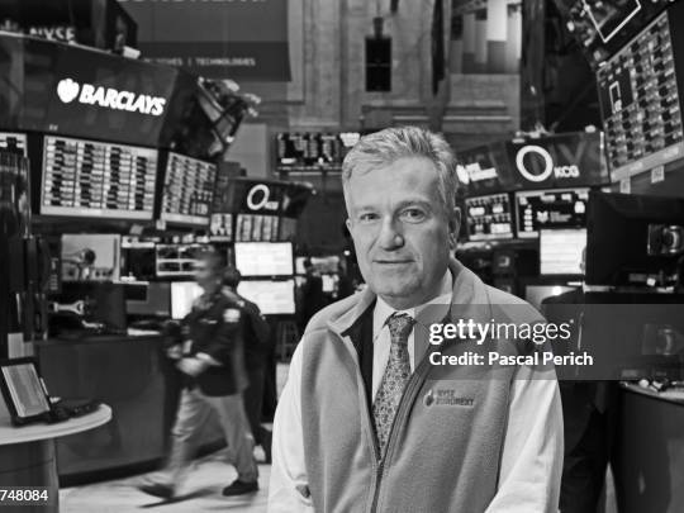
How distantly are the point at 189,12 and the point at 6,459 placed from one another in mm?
5693

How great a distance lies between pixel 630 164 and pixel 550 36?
9.58m

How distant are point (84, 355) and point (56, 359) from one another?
0.22 meters

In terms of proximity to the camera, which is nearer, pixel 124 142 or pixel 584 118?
pixel 124 142

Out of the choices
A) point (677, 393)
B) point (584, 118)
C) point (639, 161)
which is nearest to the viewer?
point (677, 393)

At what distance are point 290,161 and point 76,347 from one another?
36.5ft

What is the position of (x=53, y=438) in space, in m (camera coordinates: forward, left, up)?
(3.77, 1.28, -0.81)

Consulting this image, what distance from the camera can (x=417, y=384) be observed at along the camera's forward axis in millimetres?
1561

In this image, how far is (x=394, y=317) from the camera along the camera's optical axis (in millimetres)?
1641

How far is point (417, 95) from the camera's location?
18558 mm

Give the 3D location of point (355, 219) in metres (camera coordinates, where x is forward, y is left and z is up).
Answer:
(1.56, -0.02, 0.07)

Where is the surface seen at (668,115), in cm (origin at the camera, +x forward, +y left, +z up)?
(419, -161, 69)

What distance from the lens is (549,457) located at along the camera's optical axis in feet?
5.05

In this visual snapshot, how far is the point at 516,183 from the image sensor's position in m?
10.6

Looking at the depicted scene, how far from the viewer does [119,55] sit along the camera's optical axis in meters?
7.03

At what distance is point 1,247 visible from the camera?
3842 millimetres

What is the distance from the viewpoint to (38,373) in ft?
12.3

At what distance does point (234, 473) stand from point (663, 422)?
4180 mm

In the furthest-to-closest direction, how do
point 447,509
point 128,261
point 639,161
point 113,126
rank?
point 128,261, point 113,126, point 639,161, point 447,509

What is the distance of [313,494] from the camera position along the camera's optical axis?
5.40ft

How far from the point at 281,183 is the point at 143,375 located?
819cm

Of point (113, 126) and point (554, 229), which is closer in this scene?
point (113, 126)

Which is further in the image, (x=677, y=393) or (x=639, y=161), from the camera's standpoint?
(x=639, y=161)
